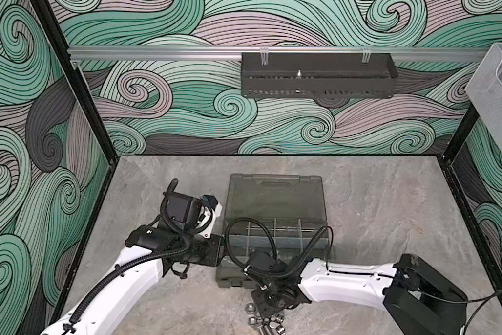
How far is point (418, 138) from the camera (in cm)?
123.2
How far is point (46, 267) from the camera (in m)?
0.916
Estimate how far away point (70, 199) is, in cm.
103.2
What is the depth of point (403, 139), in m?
1.236
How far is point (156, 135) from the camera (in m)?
1.187
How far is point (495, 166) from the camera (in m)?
1.043
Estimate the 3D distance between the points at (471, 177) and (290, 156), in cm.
59.7
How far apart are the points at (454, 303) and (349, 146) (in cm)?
80.1
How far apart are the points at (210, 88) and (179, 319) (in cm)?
65.7
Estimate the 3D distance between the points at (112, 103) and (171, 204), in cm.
63.4
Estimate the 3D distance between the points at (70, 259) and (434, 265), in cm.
102.5
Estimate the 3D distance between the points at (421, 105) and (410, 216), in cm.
35.8
